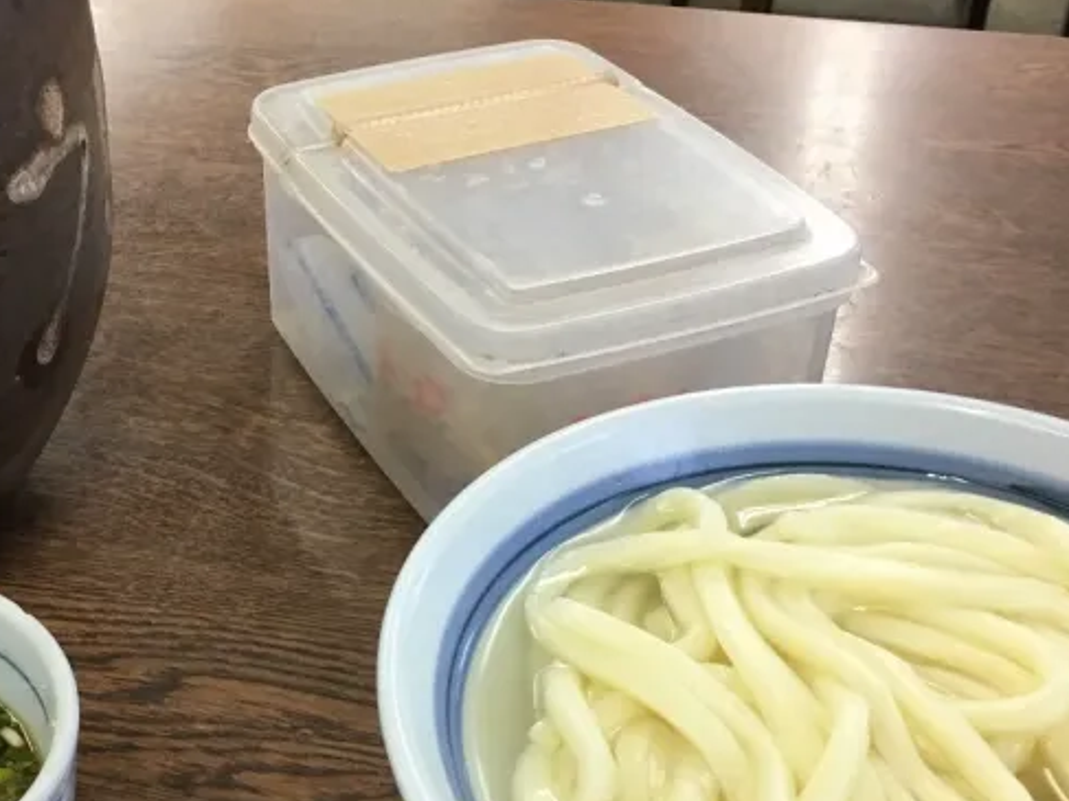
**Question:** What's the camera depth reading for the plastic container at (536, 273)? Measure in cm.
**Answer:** 53.2 centimeters.

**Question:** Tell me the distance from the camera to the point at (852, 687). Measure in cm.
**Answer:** 45.2 centimeters.

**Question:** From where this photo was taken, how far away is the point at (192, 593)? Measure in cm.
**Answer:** 53.3 centimeters.

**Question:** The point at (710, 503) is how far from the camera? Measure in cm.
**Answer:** 48.7 centimeters.

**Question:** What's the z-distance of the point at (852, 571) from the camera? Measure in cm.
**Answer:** 47.3 centimeters.

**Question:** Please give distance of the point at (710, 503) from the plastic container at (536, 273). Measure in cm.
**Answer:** 7.4 centimeters.

